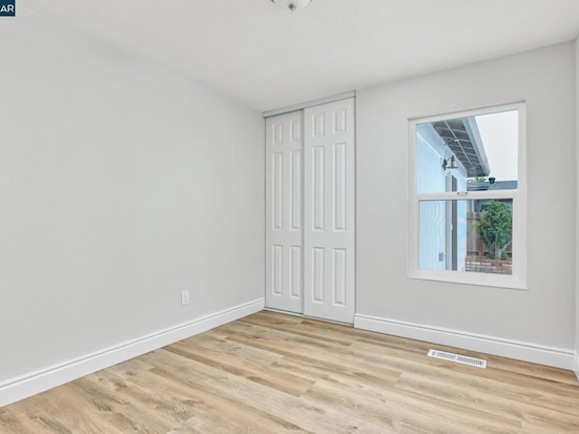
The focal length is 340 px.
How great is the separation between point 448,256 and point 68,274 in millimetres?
3052

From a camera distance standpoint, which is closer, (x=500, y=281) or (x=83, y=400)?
(x=83, y=400)

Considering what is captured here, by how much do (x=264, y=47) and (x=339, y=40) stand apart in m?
0.57

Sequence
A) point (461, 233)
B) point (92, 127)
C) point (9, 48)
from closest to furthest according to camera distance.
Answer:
point (9, 48) < point (92, 127) < point (461, 233)

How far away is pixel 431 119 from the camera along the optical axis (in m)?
3.12

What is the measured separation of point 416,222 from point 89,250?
2748 mm

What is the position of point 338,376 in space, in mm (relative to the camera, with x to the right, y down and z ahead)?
(345, 1119, 2391)

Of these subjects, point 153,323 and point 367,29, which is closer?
point 367,29

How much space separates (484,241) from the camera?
2917mm

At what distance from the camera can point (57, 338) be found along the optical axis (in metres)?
2.24

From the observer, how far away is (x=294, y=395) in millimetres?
2137

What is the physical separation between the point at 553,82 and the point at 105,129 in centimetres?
335

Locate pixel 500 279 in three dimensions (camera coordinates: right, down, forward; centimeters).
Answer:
(174, 51, 283)

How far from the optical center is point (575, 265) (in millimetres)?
2480

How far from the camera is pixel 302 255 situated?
12.8 ft

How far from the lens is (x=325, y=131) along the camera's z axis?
3.69 metres

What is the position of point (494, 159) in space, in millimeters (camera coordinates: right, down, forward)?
(1701, -480, 2849)

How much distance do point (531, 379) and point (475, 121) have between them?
79.9 inches

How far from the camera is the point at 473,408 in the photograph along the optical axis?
2.00 metres

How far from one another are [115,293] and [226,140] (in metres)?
1.86

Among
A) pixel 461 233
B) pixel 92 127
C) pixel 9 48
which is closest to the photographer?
pixel 9 48

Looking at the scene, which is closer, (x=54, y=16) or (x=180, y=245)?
(x=54, y=16)

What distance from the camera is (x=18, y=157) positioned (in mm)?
2075
